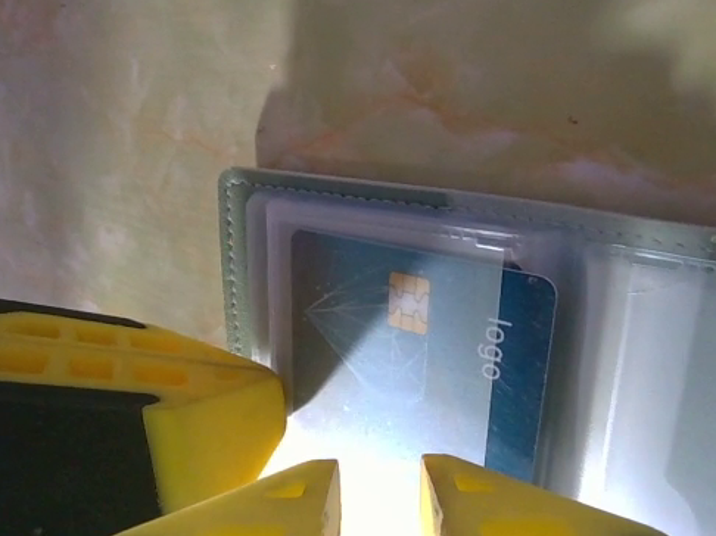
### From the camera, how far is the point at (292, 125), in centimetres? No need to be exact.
From where the picture was taken, the point at (292, 125) is about 13 centimetres away.

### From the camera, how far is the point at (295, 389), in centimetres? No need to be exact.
From where the picture was taken, the point at (295, 389) is about 13 centimetres away.

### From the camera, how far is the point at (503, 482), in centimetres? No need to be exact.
From where the picture was taken, the point at (503, 482) is about 8 centimetres away.

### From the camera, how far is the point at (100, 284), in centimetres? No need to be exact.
From where the picture was taken, the point at (100, 284) is about 19 centimetres away.

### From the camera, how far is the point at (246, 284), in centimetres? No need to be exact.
From where the picture was taken, the point at (246, 284) is about 14 centimetres away.

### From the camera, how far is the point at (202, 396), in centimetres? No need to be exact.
From where the picture was taken, the point at (202, 396) is about 10 centimetres away.

